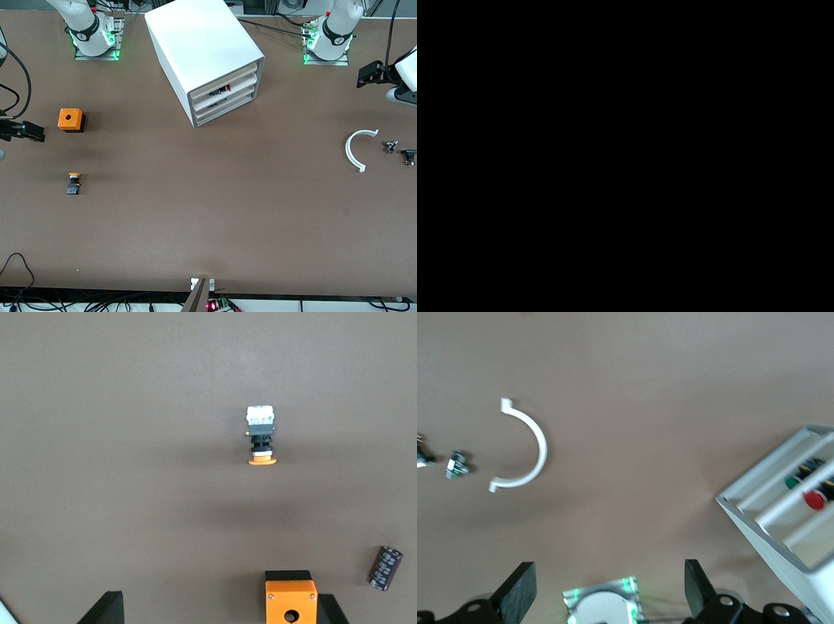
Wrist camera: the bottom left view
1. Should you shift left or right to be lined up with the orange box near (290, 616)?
Looks like right.
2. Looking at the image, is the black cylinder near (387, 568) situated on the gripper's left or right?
Right, that's it.
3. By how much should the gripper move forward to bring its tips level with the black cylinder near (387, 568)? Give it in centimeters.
Approx. 31.8 centimetres.
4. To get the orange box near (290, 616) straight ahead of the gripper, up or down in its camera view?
Down, in its own frame.
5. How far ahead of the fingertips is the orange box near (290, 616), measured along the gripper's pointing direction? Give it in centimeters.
Around 29.6 centimetres forward.
